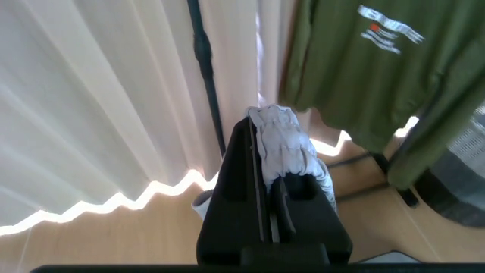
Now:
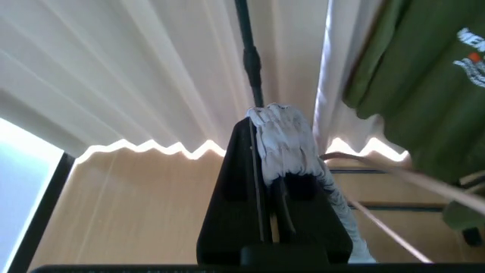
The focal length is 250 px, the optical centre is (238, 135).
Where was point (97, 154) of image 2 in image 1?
[2, 238]
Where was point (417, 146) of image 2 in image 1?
[353, 123]
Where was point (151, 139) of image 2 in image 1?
[81, 201]
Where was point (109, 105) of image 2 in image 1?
[20, 161]
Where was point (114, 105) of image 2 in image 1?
[28, 159]
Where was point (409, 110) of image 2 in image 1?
[339, 89]
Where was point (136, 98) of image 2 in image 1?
[60, 142]
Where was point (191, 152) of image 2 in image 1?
[134, 200]
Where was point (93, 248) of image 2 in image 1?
out of view
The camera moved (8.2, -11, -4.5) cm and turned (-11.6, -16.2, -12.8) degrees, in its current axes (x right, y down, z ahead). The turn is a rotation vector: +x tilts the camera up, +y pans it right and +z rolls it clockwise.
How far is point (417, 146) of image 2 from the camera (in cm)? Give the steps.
Same point in image 1: (353, 123)
Lens distortion: small
Without the rotation = (353, 123) rotated by (11.6, 16.2, 12.8) degrees = (464, 105)
Shift in x = 464 − 417 = 47 px
Pixels from centre = 464 − 238 = 226 px
Depth = (focal length × move right − pixels from centre × move ahead) ÷ shift = (250 × 8.2 − 226 × (-4.5)) ÷ 47 = (2050 − (-1017)) ÷ 47 = 3067 ÷ 47 = 65.3 cm
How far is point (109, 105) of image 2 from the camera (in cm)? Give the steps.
Same point in image 1: (20, 161)
Lens distortion: small
Without the rotation = (20, 161) rotated by (11.6, 16.2, 12.8) degrees = (124, 76)
Shift in y = 76 − 105 = -29 px
Pixels from centre = 76 − 135 = -59 px
Depth = (focal length × move down − pixels from centre × move ahead) ÷ shift = (250 × (-11) − (-59) × (-4.5)) ÷ (-29) = (-2750 − 265.5) ÷ (-29) = -3015.5 ÷ (-29) = 104.0 cm
